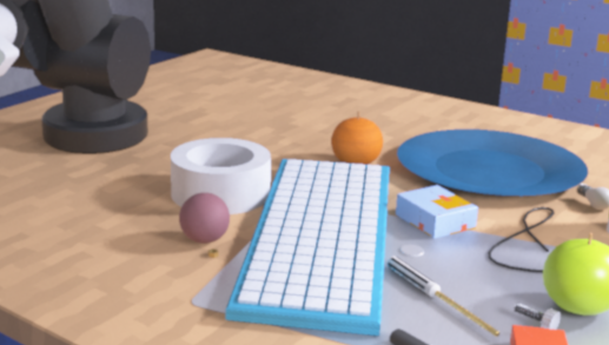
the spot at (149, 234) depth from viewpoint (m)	0.902
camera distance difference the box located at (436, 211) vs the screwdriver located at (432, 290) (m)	0.120
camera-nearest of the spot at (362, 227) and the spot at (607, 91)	spot at (362, 227)
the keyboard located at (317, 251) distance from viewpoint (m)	0.844
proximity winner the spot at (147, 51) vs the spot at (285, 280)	spot at (285, 280)
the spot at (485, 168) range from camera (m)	1.098
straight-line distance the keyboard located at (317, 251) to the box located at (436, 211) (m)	0.149
